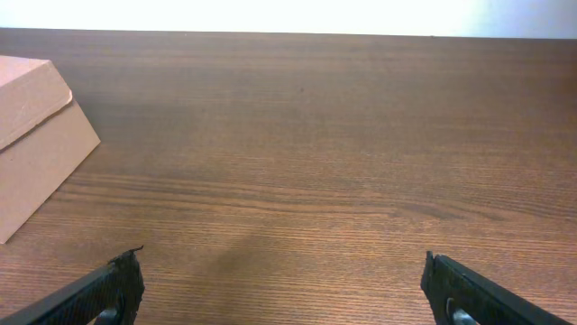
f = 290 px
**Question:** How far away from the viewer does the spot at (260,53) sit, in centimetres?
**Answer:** 50.5 centimetres.

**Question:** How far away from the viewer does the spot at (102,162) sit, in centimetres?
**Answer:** 31.6 centimetres.

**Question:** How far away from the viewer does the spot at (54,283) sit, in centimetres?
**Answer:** 22.3 centimetres.

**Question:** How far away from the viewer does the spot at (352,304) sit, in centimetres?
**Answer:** 21.4 centimetres.

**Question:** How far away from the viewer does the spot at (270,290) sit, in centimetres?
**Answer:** 22.1 centimetres.

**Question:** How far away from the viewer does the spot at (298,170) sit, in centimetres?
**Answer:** 30.9 centimetres.

